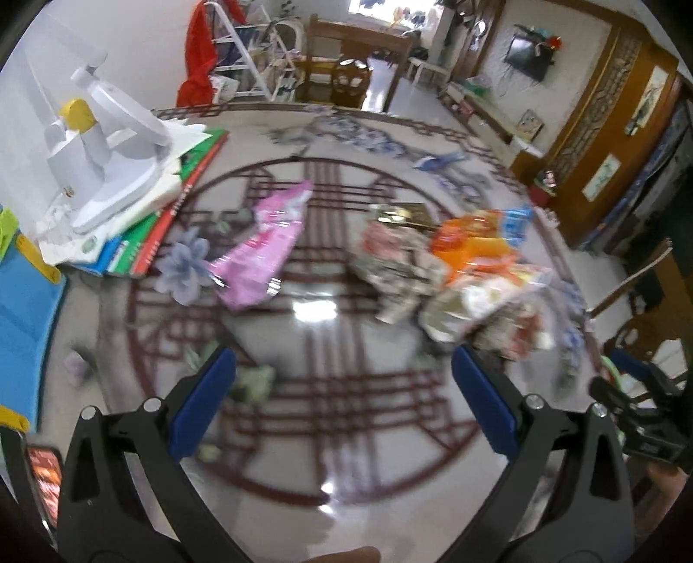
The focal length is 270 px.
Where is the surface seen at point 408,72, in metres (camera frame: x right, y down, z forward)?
(1.088, -3.427, 3.547)

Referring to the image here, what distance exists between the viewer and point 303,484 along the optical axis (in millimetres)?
158

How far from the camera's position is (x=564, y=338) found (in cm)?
28.3

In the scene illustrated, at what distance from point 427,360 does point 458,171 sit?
1.248ft

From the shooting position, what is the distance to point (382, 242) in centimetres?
23.2

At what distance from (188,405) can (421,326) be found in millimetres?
230

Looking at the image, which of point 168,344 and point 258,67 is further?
point 258,67

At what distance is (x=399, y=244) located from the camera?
23.3 cm

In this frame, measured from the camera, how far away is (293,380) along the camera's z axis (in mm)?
208

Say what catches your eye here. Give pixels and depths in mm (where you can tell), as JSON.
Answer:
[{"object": "orange wrapper", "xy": [472, 247], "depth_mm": 267}, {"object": "pink wrapper", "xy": [264, 247], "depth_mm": 235}, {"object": "white desk lamp", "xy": [100, 142]}]

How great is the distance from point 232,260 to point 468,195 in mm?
394

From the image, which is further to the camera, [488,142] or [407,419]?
[488,142]

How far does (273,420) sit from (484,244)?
0.267 m

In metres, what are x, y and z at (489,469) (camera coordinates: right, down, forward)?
(0.142, 0.196, 0.179)

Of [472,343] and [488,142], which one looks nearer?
[472,343]

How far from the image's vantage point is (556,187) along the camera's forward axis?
6.008 ft

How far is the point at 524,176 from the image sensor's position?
2.120 meters

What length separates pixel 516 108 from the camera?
2203 millimetres
